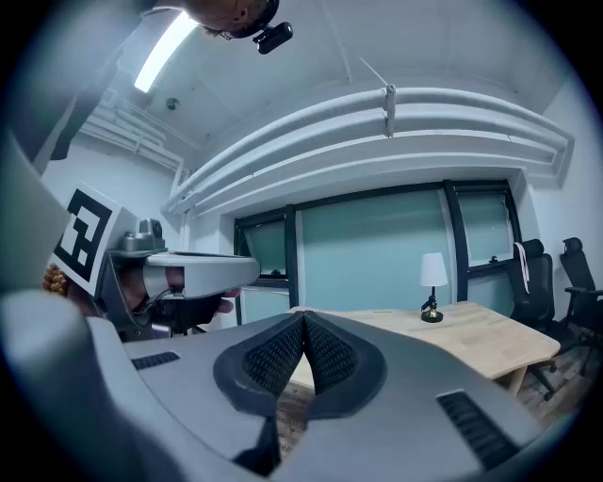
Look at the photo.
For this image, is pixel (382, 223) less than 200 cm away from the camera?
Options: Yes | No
Yes
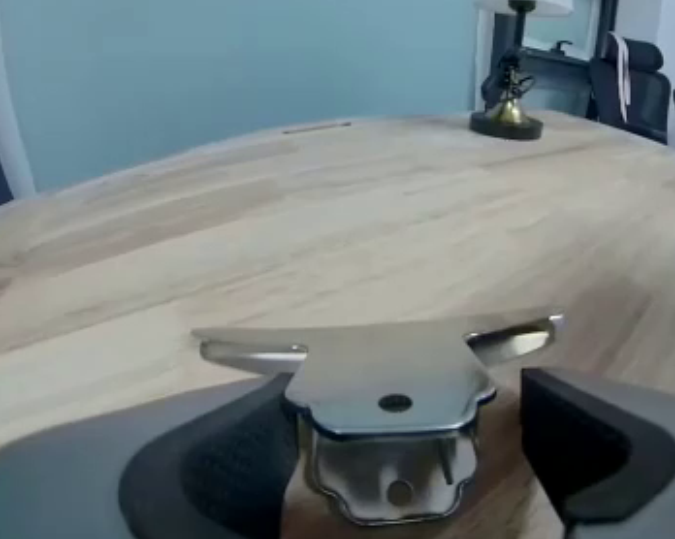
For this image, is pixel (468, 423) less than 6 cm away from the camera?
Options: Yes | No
No
